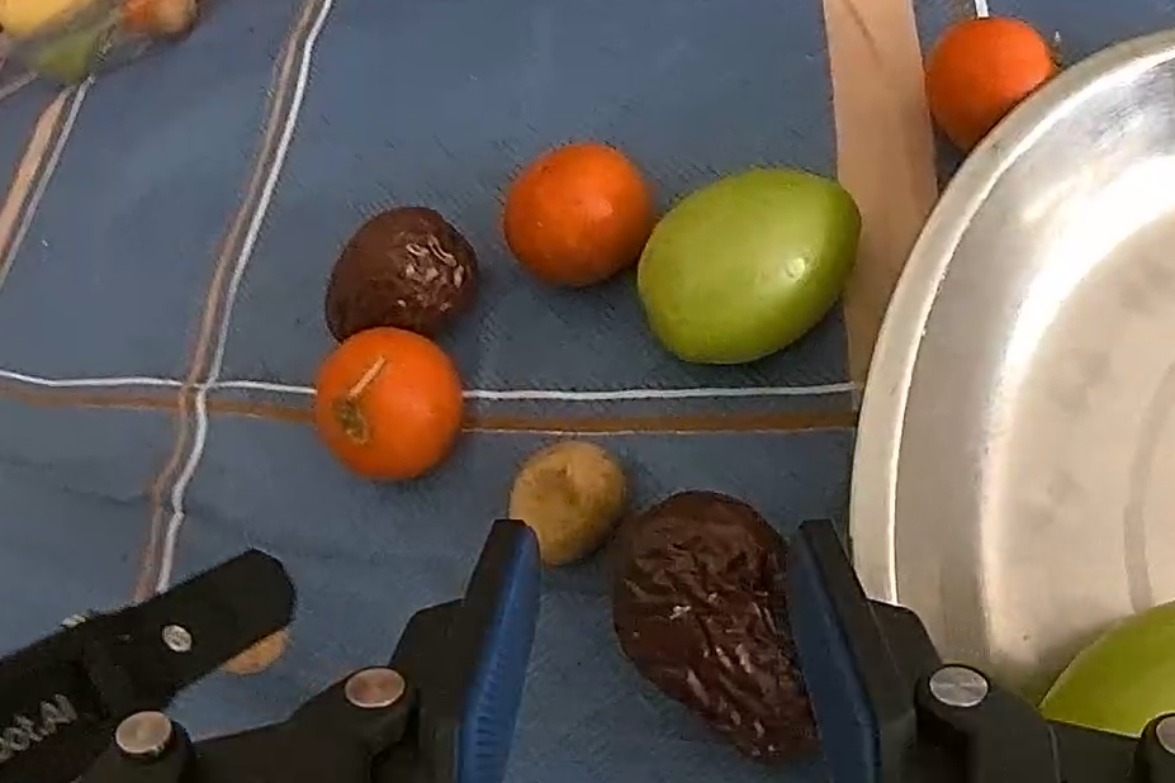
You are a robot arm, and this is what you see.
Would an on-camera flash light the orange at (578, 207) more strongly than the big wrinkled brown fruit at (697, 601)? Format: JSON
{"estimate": "no"}
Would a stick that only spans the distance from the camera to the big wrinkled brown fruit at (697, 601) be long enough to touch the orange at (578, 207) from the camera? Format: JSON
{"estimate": "no"}
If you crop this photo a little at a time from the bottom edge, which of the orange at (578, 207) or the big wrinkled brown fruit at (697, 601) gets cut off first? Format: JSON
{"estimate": "the big wrinkled brown fruit"}
